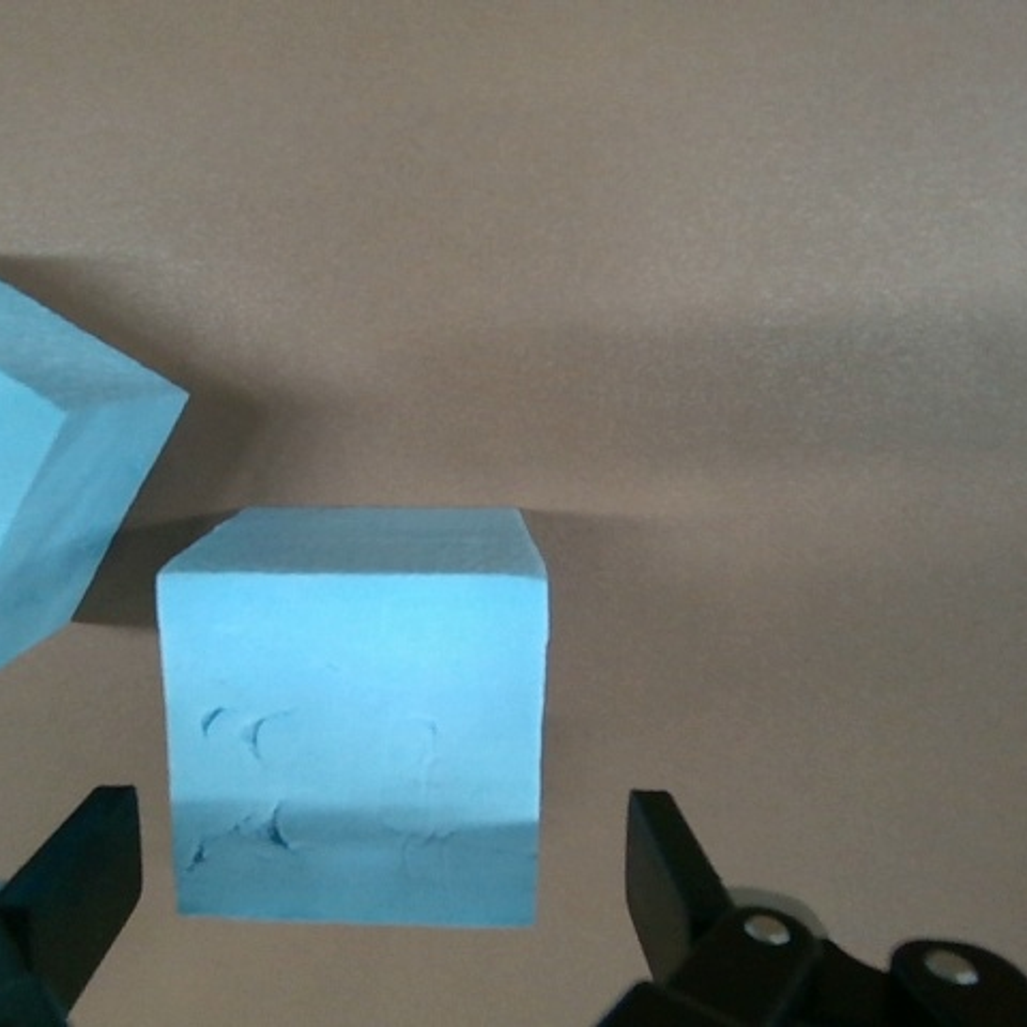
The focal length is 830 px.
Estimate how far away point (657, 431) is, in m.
0.178
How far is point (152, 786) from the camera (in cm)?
19.7
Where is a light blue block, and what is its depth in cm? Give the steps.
Pixel: (354, 653)
Edge pixels: (167, 717), (542, 717)
Span in pixels = 542 − 167 = 375 px
Real span ≈ 5.8 cm
Depth = focal length × real span ÷ span in pixels = 830 × 5.8 ÷ 375 = 12.8 cm
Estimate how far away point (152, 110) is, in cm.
16.8
